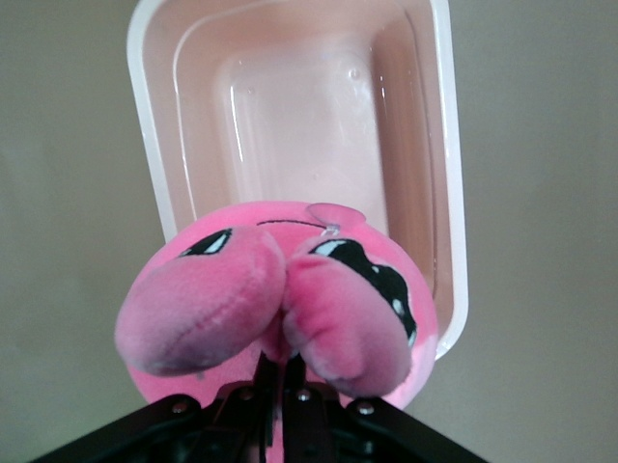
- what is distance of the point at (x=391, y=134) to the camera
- 0.403 meters
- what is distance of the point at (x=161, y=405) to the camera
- 0.110 meters
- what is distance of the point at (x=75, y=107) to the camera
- 0.420 meters
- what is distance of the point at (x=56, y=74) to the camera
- 0.413 meters
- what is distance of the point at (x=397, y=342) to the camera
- 0.134 meters
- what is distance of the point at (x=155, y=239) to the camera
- 0.447 meters
